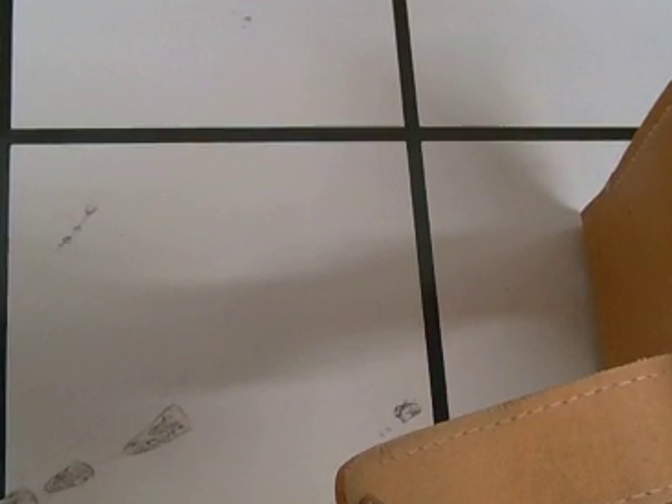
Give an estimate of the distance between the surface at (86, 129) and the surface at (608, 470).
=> about 0.137 m
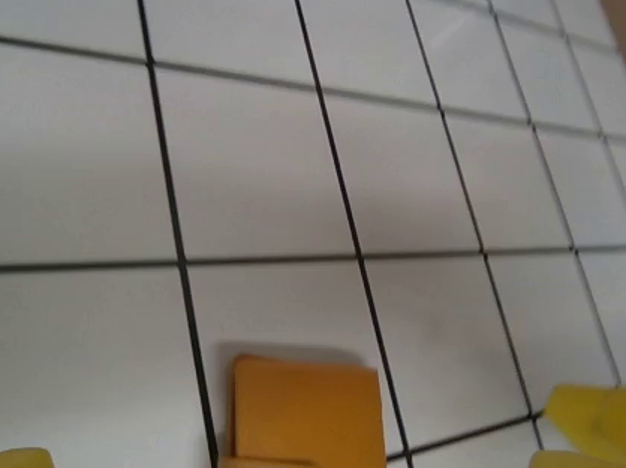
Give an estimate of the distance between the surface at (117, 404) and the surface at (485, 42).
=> about 0.383 m
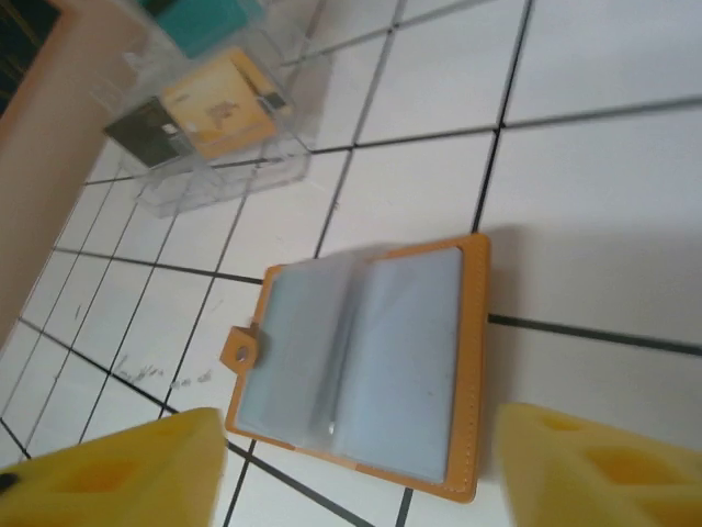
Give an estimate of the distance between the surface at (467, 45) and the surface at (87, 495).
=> about 0.280 m
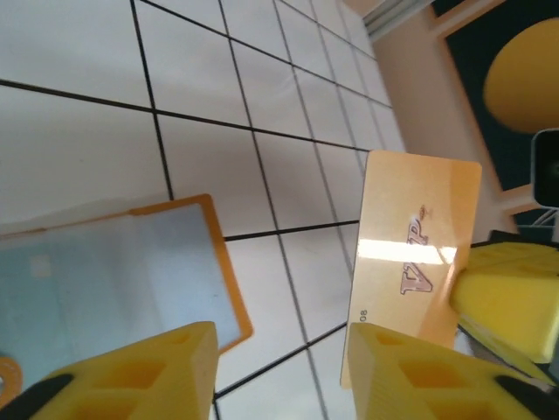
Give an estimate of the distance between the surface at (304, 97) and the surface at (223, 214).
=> about 0.214 m
